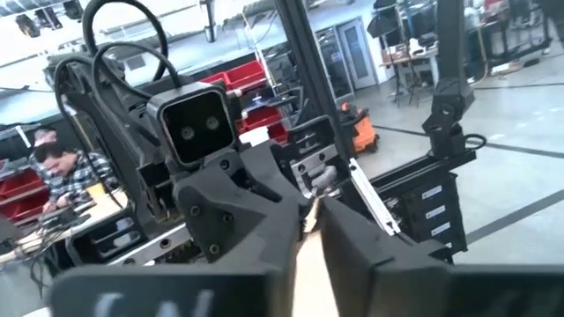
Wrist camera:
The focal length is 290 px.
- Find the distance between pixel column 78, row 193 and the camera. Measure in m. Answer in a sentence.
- I'd estimate 1.94 m.
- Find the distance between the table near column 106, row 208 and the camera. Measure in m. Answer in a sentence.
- I'd estimate 1.68 m.
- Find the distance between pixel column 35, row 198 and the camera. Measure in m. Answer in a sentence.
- I'd estimate 3.15 m.
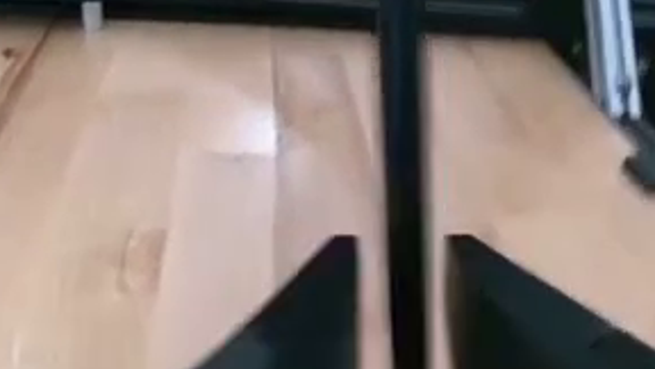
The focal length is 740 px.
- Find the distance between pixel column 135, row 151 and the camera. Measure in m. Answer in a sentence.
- I'd estimate 0.34 m.
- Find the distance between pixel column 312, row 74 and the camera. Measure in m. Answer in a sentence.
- I'd estimate 0.44 m.
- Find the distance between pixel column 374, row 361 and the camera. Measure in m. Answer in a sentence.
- I'd estimate 0.25 m.
